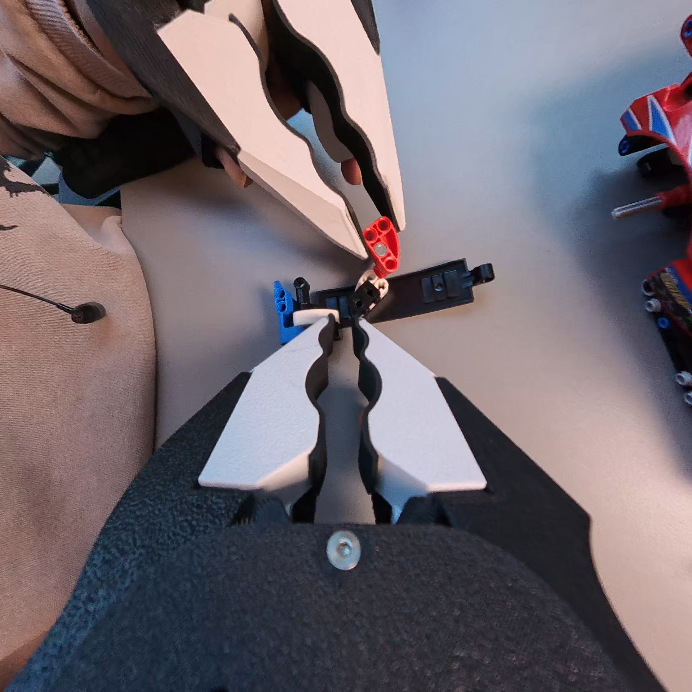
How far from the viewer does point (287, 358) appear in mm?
103

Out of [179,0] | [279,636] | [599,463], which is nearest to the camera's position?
[279,636]

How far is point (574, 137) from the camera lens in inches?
5.93

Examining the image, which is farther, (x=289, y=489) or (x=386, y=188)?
(x=386, y=188)

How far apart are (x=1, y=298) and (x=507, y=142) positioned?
293mm

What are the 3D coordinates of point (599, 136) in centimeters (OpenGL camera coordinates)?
(12.8, 10.6, -14.7)

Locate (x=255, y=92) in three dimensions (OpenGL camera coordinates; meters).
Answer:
(-0.033, 0.092, -0.105)

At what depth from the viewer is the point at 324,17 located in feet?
0.346

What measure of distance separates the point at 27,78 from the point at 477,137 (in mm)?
280

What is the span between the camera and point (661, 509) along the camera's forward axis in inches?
4.64

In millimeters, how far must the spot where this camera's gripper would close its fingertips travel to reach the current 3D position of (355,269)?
39

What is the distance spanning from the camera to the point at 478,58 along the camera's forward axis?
0.174 meters

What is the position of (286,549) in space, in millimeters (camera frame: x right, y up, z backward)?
(-10, -35, -49)

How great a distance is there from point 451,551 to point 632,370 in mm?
136

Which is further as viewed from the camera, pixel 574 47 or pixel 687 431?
pixel 574 47

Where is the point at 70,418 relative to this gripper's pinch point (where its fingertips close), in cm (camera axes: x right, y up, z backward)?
(-16.0, -5.7, -1.7)

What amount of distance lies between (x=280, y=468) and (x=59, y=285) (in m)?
0.210

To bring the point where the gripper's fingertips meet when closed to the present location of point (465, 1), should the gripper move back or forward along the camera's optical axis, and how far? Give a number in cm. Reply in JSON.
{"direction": "forward", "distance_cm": 3.0}

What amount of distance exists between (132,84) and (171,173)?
0.064 m

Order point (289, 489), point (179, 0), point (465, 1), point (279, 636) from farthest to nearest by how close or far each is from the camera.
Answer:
point (465, 1) > point (179, 0) > point (289, 489) > point (279, 636)

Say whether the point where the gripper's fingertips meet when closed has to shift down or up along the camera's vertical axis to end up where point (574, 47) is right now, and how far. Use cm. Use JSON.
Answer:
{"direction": "up", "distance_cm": 14.8}

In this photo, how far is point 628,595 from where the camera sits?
0.117 m

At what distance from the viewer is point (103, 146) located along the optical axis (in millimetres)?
239

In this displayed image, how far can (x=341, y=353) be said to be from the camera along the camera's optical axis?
0.557ft

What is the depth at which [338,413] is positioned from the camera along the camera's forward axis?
165 millimetres

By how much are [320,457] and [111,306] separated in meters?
0.201

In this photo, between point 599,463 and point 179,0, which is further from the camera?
point 599,463
